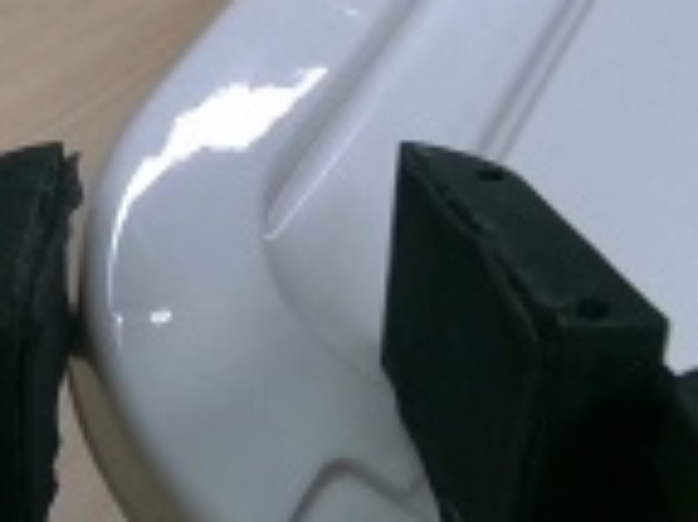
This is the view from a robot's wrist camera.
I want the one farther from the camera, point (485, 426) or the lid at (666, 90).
The lid at (666, 90).
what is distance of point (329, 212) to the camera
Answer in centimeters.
11.1 centimeters.
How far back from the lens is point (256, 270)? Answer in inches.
3.9 inches.
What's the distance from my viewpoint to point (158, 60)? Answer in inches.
11.6 inches.
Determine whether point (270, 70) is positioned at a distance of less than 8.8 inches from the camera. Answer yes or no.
Yes.
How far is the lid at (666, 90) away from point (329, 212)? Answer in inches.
2.1 inches.
